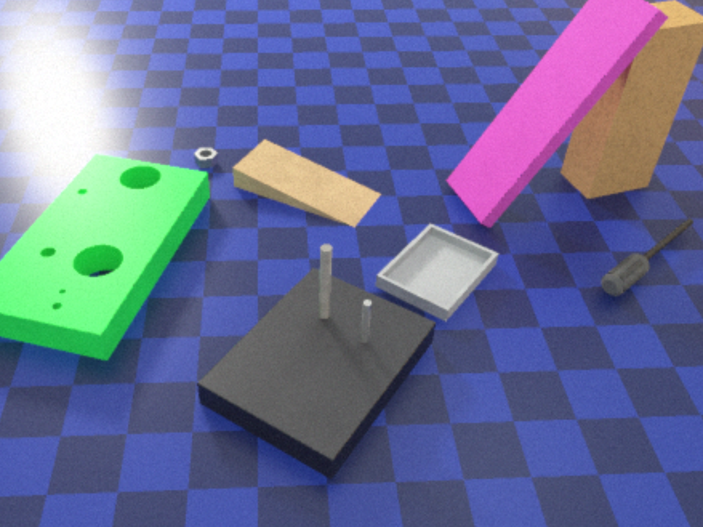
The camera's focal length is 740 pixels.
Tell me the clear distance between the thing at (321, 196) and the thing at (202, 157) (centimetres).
3.5 centimeters.
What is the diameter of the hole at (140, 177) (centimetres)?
3.6 centimeters.
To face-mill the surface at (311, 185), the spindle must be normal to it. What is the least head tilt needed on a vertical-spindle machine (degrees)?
9 deg.
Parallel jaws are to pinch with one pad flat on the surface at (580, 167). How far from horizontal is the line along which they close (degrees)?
0 deg.
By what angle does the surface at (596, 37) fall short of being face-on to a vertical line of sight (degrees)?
56 deg.
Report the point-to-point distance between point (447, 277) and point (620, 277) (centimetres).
13.1 centimeters.
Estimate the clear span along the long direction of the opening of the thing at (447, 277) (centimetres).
7.7 centimeters.
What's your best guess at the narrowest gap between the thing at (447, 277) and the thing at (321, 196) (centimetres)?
5.6 centimeters.
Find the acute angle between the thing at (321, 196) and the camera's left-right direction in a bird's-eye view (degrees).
26 deg.
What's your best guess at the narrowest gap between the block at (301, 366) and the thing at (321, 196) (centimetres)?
8.5 centimeters.
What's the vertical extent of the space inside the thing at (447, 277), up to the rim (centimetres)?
0.8 centimeters.
